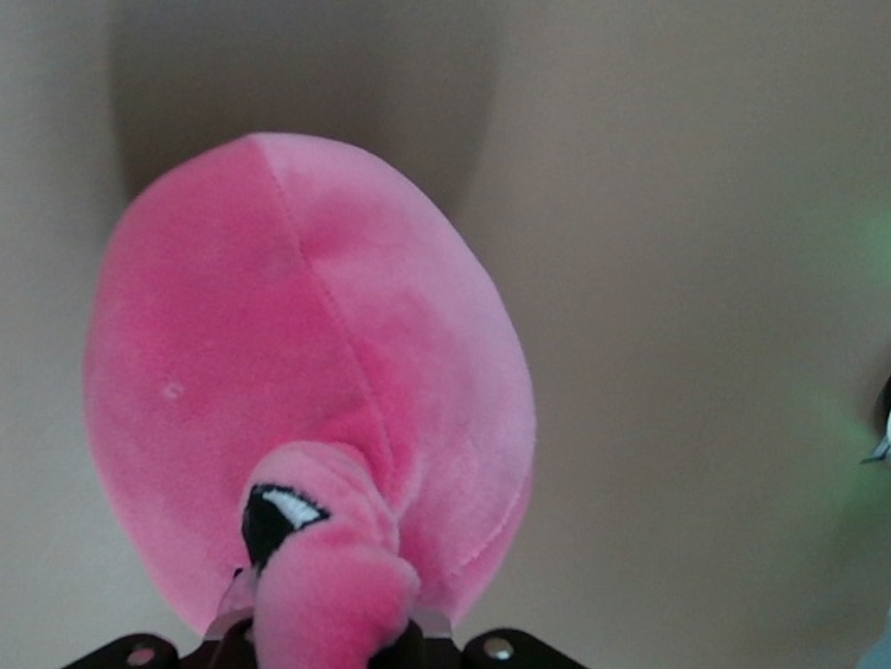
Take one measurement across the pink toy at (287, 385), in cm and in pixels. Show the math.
Actual size ≈ 15.8 cm
Edge pixels: (140, 199), (465, 610)
Size in pixels = sqrt((465 - 140)^2 + (610 - 199)^2) = 524 px
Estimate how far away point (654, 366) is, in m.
0.412
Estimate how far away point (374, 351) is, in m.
0.173
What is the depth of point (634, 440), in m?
0.444
